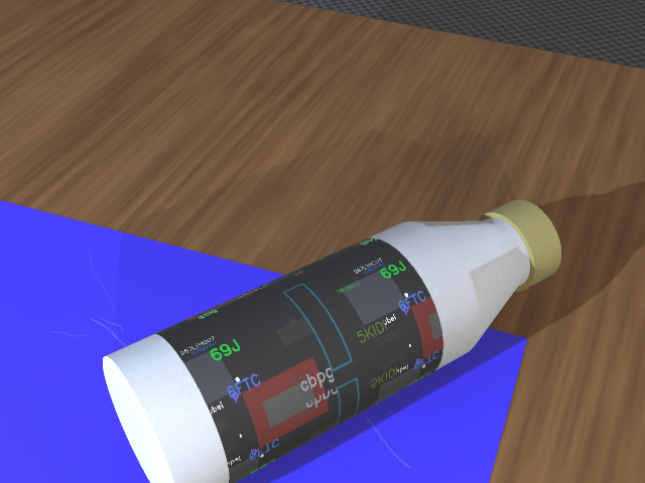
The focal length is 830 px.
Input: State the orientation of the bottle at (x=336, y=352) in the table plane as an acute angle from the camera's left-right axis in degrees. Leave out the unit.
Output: 34
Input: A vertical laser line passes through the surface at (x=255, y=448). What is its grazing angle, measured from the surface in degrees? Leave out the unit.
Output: 7
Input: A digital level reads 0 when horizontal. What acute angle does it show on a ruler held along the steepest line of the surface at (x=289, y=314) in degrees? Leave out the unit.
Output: 9
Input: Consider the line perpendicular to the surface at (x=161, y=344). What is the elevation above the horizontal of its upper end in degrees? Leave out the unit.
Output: 73
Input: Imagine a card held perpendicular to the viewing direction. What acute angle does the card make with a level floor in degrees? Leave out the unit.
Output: 50
